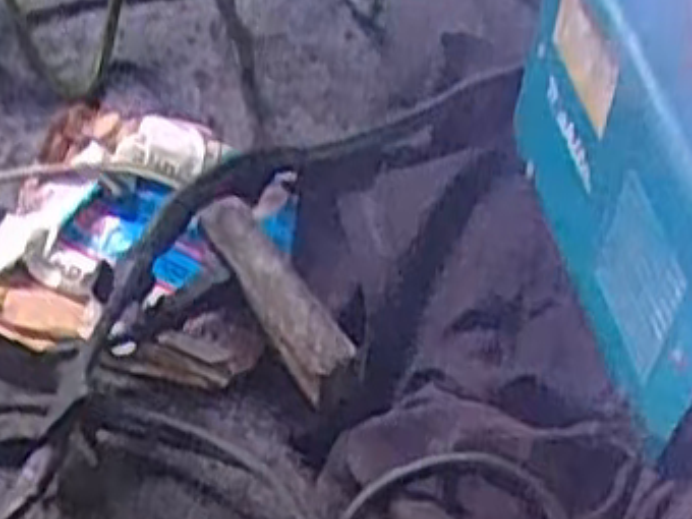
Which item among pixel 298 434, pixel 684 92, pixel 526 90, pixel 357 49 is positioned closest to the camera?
pixel 684 92

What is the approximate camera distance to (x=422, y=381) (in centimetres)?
60.4

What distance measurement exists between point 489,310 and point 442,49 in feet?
0.556

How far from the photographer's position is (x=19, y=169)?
2.295ft

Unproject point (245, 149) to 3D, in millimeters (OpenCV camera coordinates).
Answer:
(-54, -59, 728)

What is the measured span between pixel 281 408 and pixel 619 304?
16.0 centimetres

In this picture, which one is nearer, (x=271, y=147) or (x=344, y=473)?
(x=344, y=473)

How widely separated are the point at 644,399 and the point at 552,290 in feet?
0.290

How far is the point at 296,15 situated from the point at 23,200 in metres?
0.205

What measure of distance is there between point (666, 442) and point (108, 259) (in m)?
0.274

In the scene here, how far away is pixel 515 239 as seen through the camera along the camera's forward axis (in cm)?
69.7

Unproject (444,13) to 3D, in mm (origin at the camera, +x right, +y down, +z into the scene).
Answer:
(55, -139, 771)

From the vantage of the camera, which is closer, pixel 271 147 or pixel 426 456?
pixel 426 456

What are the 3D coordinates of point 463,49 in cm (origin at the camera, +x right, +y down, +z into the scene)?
(6.3, -11.3, 74.0)

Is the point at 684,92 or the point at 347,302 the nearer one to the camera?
the point at 684,92

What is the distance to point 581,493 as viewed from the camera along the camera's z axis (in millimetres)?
583

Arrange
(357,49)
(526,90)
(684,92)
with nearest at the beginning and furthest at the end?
(684,92) < (526,90) < (357,49)

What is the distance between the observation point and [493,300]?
0.658 metres

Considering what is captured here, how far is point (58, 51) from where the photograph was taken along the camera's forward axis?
2.503 feet

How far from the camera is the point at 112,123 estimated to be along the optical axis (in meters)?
0.708

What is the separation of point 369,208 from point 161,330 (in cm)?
12.6

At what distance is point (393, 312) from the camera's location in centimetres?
63.9

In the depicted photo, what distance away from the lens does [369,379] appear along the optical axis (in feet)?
1.989
